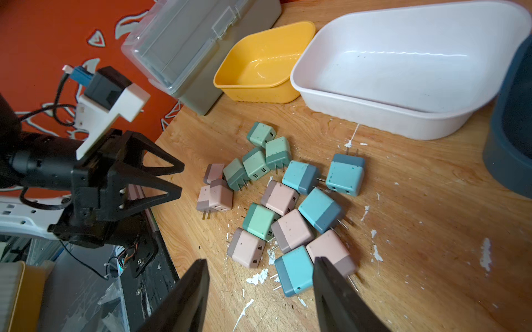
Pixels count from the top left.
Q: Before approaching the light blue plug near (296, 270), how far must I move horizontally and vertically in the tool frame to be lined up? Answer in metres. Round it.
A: 0.04 metres to the right, 0.10 metres down
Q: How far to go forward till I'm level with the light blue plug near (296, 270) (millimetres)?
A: 72 millimetres
